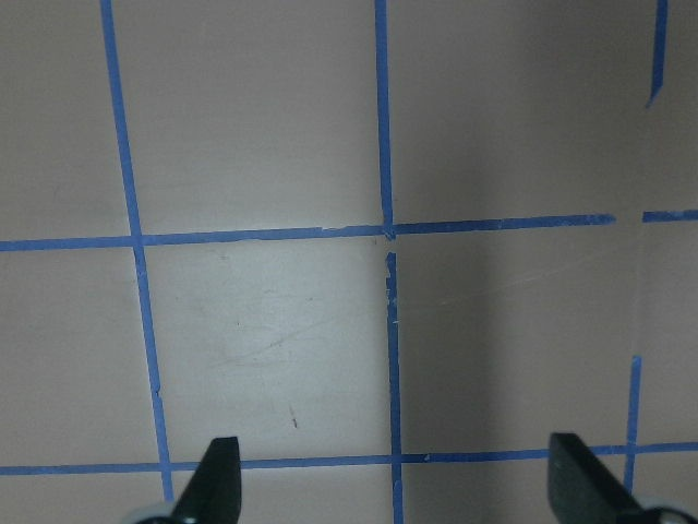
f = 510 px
Q: Compute the depth of the spot at 92,215 in camera coordinates. Roughly is fine. Say it as you would aloud.
A: forty-eight centimetres
Q: is the spot at 636,183 further away than 30 centimetres from cam
A: yes
Q: what is distance of the spot at 635,423 to the camera
Roughly is fine. Say it as you would aloud.
A: fifty-one centimetres
Q: Please compute the straight-line distance between the spot at 474,467 and the spot at 681,346. Roughly is fine. Say it as you would aloud.
A: twenty-four centimetres
Q: Pick the farther one: the spot at 227,55 or the spot at 474,467.
A: the spot at 474,467
